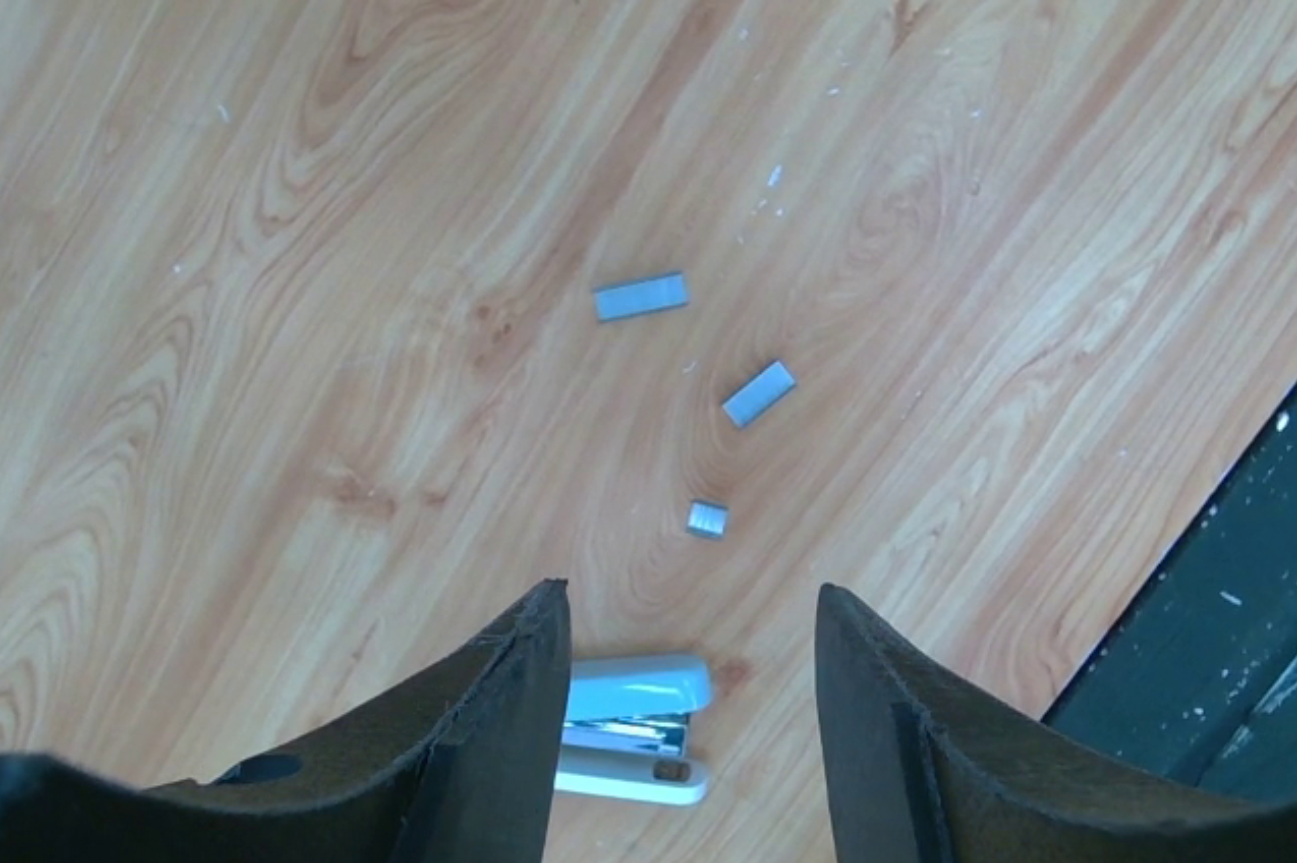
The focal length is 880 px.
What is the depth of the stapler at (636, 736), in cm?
33.8
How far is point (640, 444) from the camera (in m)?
0.354
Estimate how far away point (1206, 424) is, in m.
0.341
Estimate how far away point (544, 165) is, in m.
0.342
